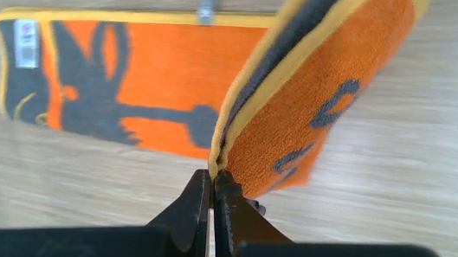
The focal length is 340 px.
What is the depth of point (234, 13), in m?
0.267
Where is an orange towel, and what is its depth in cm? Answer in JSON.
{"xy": [319, 55], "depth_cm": 17.3}
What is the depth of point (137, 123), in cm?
33.1
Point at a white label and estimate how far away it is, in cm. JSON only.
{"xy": [26, 35], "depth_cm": 35.2}
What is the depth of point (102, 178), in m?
0.378
